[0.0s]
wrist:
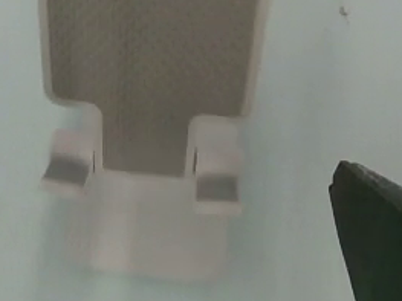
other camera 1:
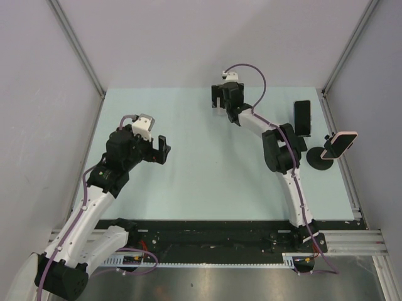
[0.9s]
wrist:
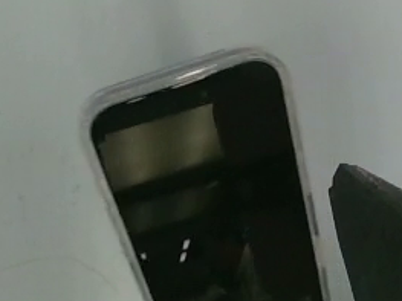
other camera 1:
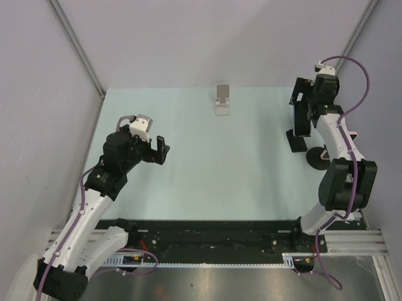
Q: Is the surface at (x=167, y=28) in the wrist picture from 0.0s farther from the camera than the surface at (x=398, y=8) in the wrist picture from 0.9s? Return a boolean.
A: False
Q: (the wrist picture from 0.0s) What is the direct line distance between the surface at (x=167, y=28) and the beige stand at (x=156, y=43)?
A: 0.6 cm
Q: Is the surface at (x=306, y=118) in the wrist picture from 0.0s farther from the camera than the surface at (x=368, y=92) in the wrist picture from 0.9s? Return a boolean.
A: False
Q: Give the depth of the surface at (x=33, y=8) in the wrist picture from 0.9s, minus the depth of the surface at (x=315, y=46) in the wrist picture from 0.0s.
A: 11.4 cm
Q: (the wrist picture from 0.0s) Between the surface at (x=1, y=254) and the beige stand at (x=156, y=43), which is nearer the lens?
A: The beige stand at (x=156, y=43)
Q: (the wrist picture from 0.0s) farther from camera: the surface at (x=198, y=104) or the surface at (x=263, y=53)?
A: The surface at (x=263, y=53)
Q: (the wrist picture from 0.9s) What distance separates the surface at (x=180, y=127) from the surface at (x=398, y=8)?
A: 23.8 cm
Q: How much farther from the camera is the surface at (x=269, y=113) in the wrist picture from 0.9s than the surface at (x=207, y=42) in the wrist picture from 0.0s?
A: 4.5 cm
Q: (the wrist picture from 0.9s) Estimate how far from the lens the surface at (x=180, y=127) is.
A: 20.8 cm
